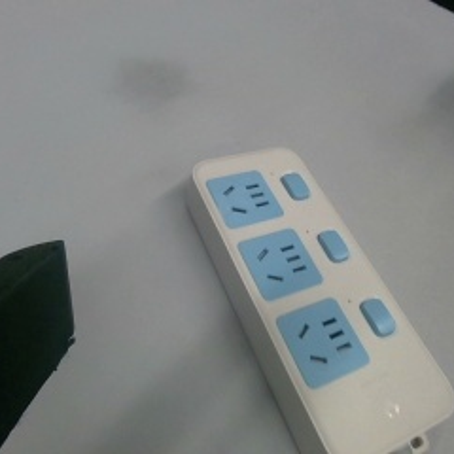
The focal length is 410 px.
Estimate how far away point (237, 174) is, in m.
0.23
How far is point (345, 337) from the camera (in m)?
0.19
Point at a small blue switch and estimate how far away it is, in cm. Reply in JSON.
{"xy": [373, 307], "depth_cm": 19.9}
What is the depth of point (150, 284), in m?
0.22
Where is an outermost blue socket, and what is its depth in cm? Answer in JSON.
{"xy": [328, 354], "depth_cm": 18.1}
